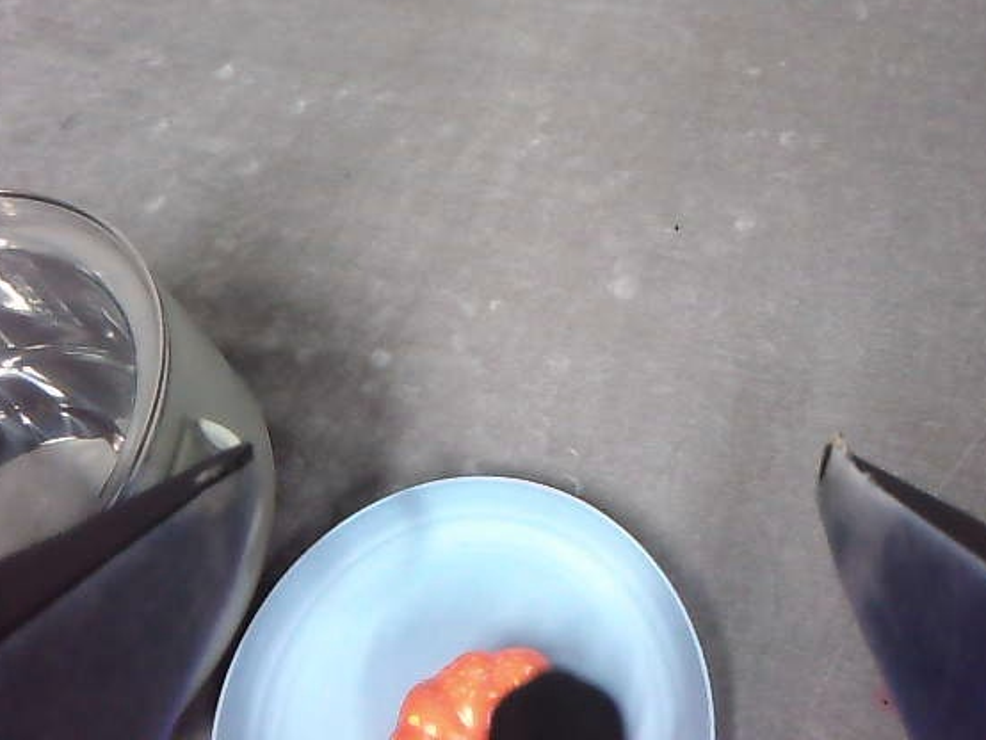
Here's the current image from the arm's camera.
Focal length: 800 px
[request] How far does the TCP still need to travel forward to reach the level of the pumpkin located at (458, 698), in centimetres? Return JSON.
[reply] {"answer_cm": 10.6}
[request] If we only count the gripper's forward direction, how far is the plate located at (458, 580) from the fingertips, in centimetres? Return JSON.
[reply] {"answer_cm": 18.6}
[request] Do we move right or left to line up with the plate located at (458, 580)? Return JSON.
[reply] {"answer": "left"}
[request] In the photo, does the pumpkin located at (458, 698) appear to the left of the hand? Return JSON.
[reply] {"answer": true}
